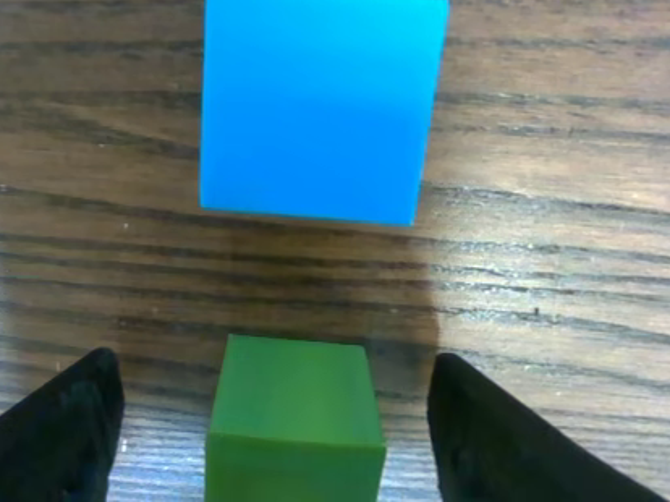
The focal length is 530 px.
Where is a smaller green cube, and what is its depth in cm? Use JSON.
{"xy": [295, 436], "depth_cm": 7.6}
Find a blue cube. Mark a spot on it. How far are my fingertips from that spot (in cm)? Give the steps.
Where the fingertips would meet: pixel (274, 379), depth ≈ 9.9 cm
Blue cube: pixel (319, 54), depth ≈ 5.7 cm
Ahead = object depth − fingertip depth = 5.7 − 9.9 = -4.2 cm
Right of the fingertips ≈ 0.5 cm
Down from the fingertips ≈ -4.8 cm
Straight-line distance = √(ahead² + right² + down²) = √((-4.2)² + 0.5² + (-4.8)²) = 6.4 cm
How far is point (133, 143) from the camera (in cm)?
8.9
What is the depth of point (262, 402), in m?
0.082
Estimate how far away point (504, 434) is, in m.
0.069
